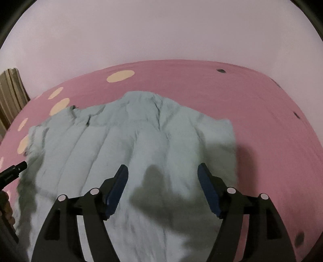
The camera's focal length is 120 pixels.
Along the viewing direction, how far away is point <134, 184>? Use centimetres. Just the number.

14.5

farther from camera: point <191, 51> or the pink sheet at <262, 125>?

point <191, 51>

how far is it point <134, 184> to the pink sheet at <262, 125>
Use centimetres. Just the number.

28.7

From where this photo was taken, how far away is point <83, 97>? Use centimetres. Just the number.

35.5

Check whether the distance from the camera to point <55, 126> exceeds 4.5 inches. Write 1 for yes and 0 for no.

1

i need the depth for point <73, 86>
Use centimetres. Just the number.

44.9

